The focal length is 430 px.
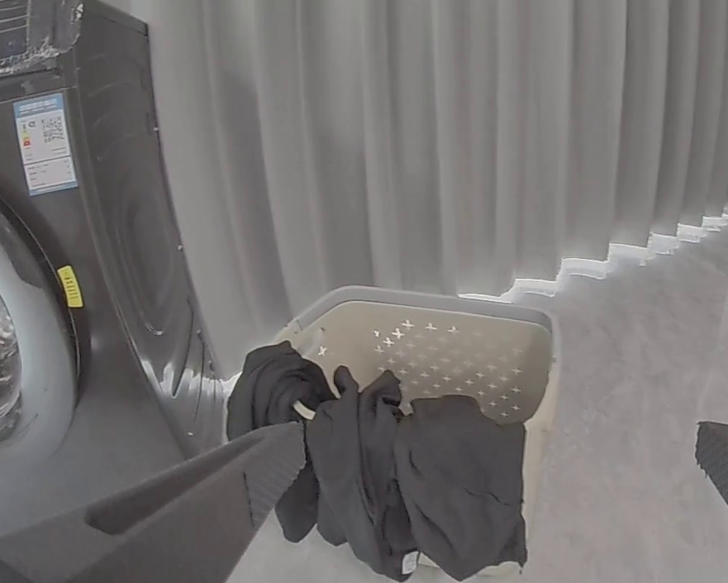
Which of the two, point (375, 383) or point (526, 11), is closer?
point (375, 383)

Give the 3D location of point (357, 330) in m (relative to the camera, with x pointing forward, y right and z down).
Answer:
(0.757, -0.012, 0.066)

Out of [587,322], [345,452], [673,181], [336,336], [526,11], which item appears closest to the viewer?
[345,452]

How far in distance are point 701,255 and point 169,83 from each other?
5.883 ft

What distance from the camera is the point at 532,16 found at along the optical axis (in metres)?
0.94

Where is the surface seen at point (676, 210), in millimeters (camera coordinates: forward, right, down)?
(1359, 1207, -288)

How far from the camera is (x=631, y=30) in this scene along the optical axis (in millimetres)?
1012

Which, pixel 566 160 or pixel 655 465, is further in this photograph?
pixel 566 160

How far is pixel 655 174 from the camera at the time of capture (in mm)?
1235

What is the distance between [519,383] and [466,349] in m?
0.10

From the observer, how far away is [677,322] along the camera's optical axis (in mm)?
1009

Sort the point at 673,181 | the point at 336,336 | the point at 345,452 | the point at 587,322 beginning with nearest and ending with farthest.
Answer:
the point at 345,452
the point at 336,336
the point at 587,322
the point at 673,181

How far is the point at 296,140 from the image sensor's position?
0.99 metres

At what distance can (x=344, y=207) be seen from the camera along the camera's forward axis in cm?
107.3

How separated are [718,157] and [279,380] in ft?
6.28

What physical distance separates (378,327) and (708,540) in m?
0.66

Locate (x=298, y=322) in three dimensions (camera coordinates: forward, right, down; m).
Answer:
(0.673, -0.098, 0.046)

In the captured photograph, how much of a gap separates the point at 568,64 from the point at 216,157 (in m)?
0.95

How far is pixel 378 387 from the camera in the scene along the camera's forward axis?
501 millimetres

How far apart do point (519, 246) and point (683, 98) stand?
85.4 cm

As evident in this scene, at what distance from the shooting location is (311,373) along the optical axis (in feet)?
1.86

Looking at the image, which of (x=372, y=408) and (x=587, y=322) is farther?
(x=587, y=322)

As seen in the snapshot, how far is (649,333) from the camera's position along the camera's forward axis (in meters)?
1.00
